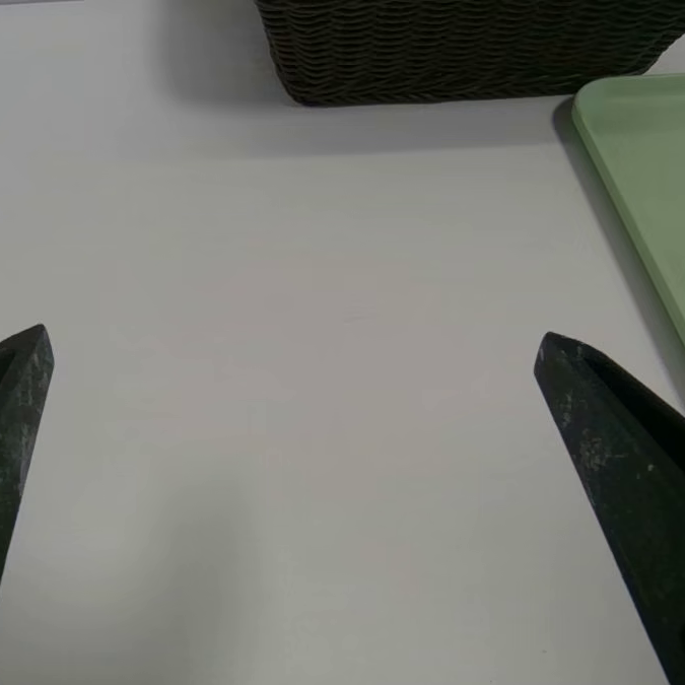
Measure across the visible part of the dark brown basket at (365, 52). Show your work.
Actual size ≈ 23.6 cm
Opposite edges: (271, 52), (661, 52)
Size in the image = 661 − 271 = 390 px
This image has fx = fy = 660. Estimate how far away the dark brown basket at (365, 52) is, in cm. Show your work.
Depth = focal length × actual size ÷ size in the image = 660 × 23.6 ÷ 390 = 39.9 cm
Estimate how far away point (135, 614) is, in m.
0.25
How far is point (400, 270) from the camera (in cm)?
34.0
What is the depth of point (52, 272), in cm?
35.3
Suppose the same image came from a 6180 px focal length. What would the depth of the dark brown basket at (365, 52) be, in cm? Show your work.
Depth = focal length × actual size ÷ size in the image = 6180 × 23.6 ÷ 390 = 374.0 cm
